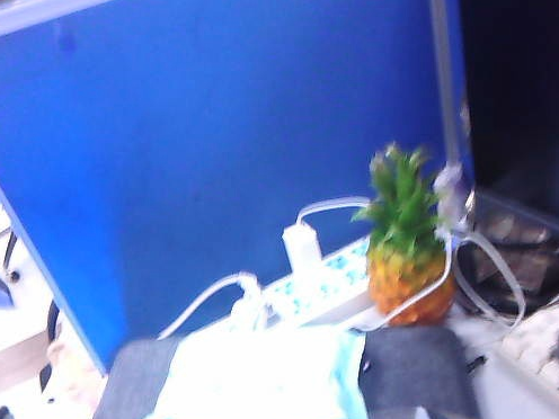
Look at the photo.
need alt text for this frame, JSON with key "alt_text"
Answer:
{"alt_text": "Blurry, tilted view of a pineapple beside white cables and plugs in front of a blue panel, with an overexposed white item in the foreground"}
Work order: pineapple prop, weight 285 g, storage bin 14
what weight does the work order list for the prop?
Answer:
285 g
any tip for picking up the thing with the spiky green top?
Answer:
Grip it around the orange body rather than the leaves, and keep clear of the white cable next to it.
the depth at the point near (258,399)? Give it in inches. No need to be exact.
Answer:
Roughly 20 inches.
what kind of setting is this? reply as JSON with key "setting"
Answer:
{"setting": "cluttered desk or workstation with a blue partition behind it"}
